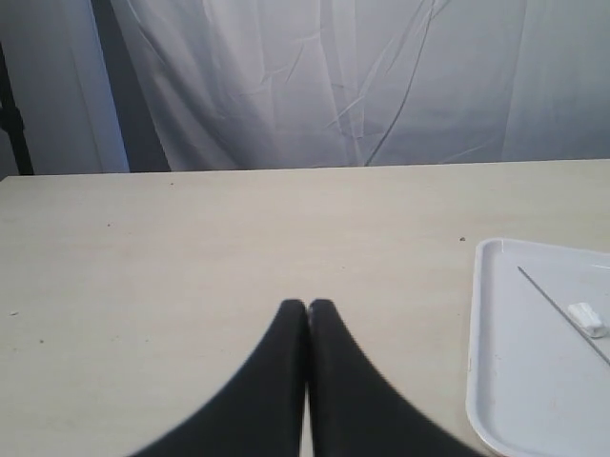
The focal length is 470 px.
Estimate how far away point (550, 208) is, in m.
0.573
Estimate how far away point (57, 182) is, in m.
0.682
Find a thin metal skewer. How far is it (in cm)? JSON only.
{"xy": [581, 332], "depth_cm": 37.9}
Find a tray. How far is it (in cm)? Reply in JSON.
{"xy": [538, 383], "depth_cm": 34.1}
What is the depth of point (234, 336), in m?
0.394
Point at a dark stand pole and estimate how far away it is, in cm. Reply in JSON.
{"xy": [13, 126], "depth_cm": 76.0}
